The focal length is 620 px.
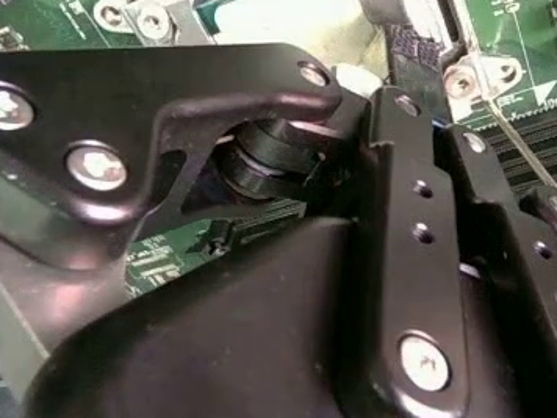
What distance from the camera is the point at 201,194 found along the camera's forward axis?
0.364 ft

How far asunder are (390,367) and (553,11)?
0.425ft

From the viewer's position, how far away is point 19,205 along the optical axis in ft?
0.236

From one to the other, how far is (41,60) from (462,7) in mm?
107

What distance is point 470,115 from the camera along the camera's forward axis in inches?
7.04

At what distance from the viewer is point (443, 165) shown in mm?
123

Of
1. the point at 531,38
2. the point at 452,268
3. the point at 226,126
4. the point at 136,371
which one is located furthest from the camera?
the point at 531,38

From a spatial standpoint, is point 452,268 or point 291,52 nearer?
point 452,268

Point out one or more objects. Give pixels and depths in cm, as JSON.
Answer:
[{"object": "cpu", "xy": [280, 10], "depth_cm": 15.8}]

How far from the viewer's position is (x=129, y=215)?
0.244ft

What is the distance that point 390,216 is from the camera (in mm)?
86

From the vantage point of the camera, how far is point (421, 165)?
4.06 inches

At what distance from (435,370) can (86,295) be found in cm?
4.1

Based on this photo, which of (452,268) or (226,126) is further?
(226,126)

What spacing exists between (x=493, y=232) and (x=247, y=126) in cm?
4.7

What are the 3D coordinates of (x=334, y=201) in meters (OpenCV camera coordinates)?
(0.011, -0.002, 0.117)

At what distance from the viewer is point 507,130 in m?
0.176

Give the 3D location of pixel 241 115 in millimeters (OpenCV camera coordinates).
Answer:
(-6, -16, 104)
